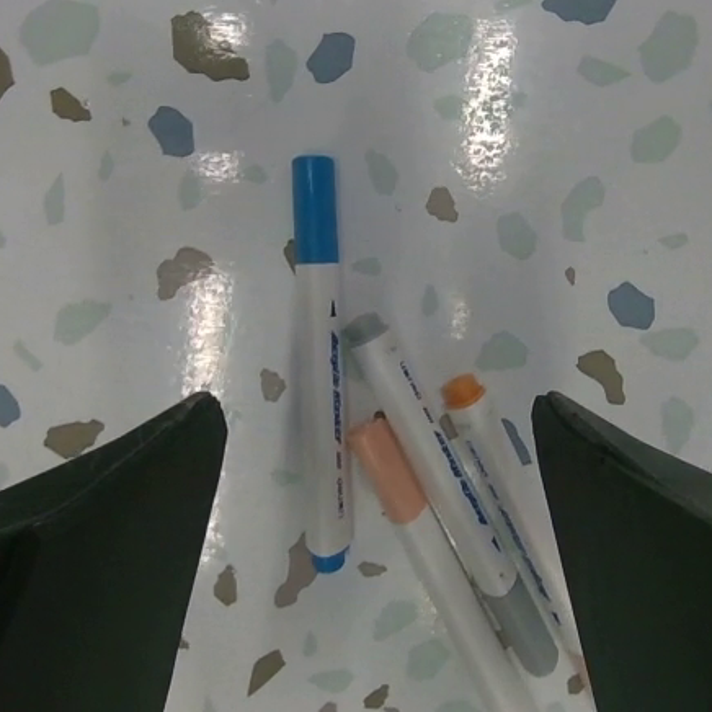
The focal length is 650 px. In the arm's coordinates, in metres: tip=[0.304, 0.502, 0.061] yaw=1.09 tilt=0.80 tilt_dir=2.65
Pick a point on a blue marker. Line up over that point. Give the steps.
Blue marker: pixel (324, 425)
Where the gripper would land: (376, 380)
Offset right in the picture ≈ -0.015 m
Offset up in the picture ≈ -0.014 m
Picture right, in the arm's axes = (cos(yaw), sin(yaw)) = (cos(1.09), sin(1.09)) = (0.462, 0.887)
Picture up, in the arm's axes = (-sin(yaw), cos(yaw)) = (-0.887, 0.462)
Move = offset right × picture right + offset up × picture up = -0.015 × (0.462, 0.887) + (-0.014) × (-0.887, 0.462) = (0.005, -0.020) m
Target = tip + move = (0.304, 0.502) + (0.005, -0.020) = (0.309, 0.482) m
Length of the move = √(0.005² + (-0.020)²) = 0.021 m
Lined up before the move (within 0.02 m)? 0.021 ≥ 0.02, so no
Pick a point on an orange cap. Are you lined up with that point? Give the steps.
Orange cap: pixel (371, 441)
Where the gripper would land: (376, 380)
Offset right in the picture ≈ -0.001 m
Offset up in the picture ≈ -0.019 m
Picture right, in the arm's axes = (cos(yaw), sin(yaw)) = (cos(1.09), sin(1.09)) = (0.462, 0.887)
Picture up, in the arm's axes = (-sin(yaw), cos(yaw)) = (-0.887, 0.462)
Move = offset right × picture right + offset up × picture up = -0.001 × (0.462, 0.887) + (-0.019) × (-0.887, 0.462) = (0.016, -0.010) m
Target = tip + move = (0.304, 0.502) + (0.016, -0.010) = (0.320, 0.492) m
Length of the move = √(0.016² + (-0.010)²) = 0.019 m
Lined up (within 0.02 m)? 0.019 < 0.02, so yes
